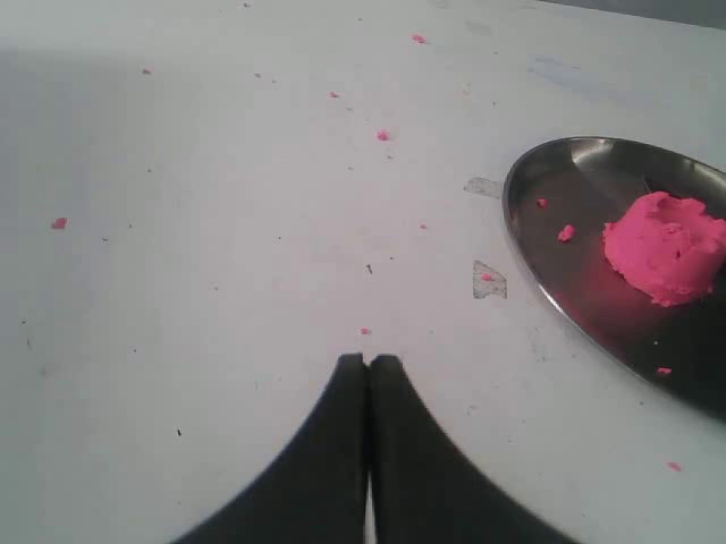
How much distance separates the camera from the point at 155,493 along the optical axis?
21.7 cm

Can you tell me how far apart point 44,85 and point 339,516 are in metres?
0.41

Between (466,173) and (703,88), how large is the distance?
1.275 ft

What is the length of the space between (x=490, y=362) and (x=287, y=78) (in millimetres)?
289

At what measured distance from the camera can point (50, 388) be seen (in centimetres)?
23.7

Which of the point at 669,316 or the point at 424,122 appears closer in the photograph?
the point at 669,316

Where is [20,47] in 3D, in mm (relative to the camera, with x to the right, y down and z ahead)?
(-250, -146, 413)

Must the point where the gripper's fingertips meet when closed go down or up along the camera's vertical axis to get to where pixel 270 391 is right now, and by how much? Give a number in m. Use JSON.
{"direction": "down", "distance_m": 0.034}

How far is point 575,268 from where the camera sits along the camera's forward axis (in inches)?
13.89

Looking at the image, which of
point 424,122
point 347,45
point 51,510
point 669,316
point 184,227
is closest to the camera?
point 51,510

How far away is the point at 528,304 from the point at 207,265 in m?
0.18

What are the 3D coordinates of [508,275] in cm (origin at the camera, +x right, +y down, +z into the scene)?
(8.9, 1.8, 33.9)

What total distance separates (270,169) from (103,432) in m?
0.19

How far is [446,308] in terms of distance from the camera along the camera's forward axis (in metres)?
0.31

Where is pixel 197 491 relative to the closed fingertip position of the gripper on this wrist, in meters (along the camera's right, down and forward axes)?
(-0.066, 0.064, 0.100)

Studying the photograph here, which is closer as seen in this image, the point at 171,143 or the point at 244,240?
the point at 244,240

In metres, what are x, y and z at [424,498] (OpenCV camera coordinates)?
(0.008, 0.030, 0.068)

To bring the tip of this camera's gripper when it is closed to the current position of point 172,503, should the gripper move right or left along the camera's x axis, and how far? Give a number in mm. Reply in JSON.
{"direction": "left", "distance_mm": 74}

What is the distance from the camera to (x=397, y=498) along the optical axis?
0.07 metres

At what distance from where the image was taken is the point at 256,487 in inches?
2.77

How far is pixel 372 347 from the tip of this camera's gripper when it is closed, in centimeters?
16.3

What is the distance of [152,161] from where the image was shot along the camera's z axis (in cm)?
34.8

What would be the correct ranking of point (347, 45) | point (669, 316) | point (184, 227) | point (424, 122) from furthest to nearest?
point (347, 45) > point (424, 122) > point (669, 316) > point (184, 227)

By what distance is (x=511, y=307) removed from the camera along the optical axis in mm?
320

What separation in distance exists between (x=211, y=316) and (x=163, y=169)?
118 millimetres

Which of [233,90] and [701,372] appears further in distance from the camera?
[233,90]

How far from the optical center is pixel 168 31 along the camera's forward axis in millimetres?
476
